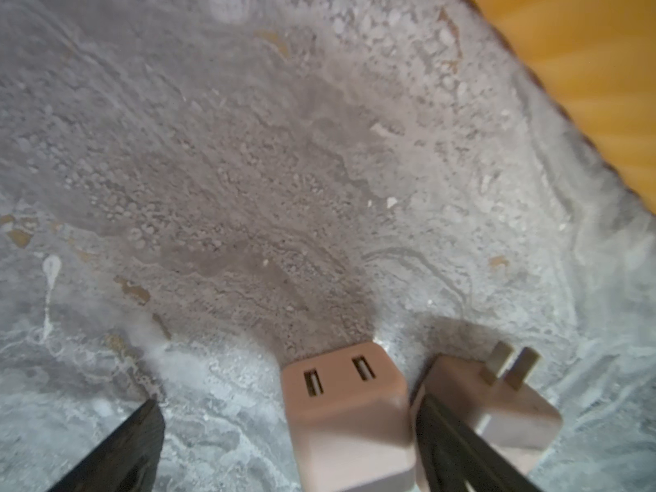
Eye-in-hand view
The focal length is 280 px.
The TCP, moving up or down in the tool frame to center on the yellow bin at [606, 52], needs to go 9.7 cm up.
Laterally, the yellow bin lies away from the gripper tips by 6.7 cm right.
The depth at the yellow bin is 5.8 cm.
